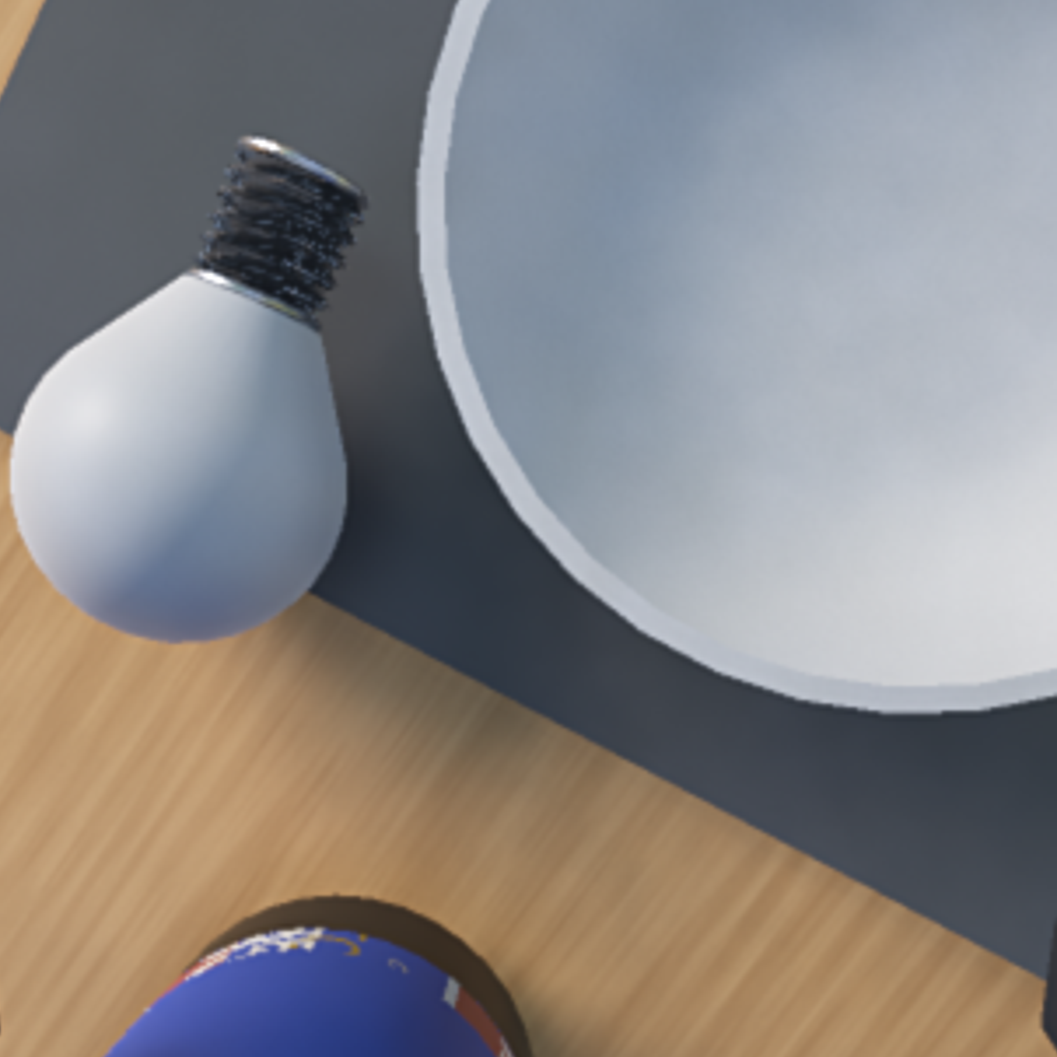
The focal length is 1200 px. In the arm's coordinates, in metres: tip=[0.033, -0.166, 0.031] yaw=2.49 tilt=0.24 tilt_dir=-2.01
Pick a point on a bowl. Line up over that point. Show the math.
Bowl: pixel (922, 292)
Spot straight below the gripper: (538, 823)
Offset right in the image ≈ 0.049 m
Offset up in the image ≈ 0.070 m
Image right, in the arm's axes = (cos(yaw), sin(yaw)) = (cos(2.49), sin(2.49)) = (-0.795, 0.606)
Image up, in the arm's axes = (-sin(yaw), cos(yaw)) = (-0.606, -0.795)
Move = offset right × image right + offset up × image up = 0.049 × (-0.795, 0.606) + 0.070 × (-0.606, -0.795) = (-0.081, -0.026) m
Target = tip + move = (0.033, -0.166) + (-0.081, -0.026) = (-0.048, -0.192) m
Distance to move = √((-0.081)² + (-0.026)²) = 0.085 m
Lined up before the move (within 0.02 m)? 0.085 ≥ 0.02, so no
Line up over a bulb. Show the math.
Bulb: pixel (201, 425)
Spot straight below the gripper: (538, 823)
Offset right in the image ≈ -0.034 m
Offset up in the image ≈ 0.051 m
Image right, in the arm's axes = (cos(yaw), sin(yaw)) = (cos(2.49), sin(2.49)) = (-0.795, 0.606)
Image up, in the arm's axes = (-sin(yaw), cos(yaw)) = (-0.606, -0.795)
Move = offset right × image right + offset up × image up = -0.034 × (-0.795, 0.606) + 0.051 × (-0.606, -0.795) = (-0.004, -0.061) m
Target = tip + move = (0.033, -0.166) + (-0.004, -0.061) = (0.029, -0.227) m
Distance to move = √((-0.004)² + (-0.061)²) = 0.061 m
Lined up before the move (within 0.02 m)? 0.061 ≥ 0.02, so no
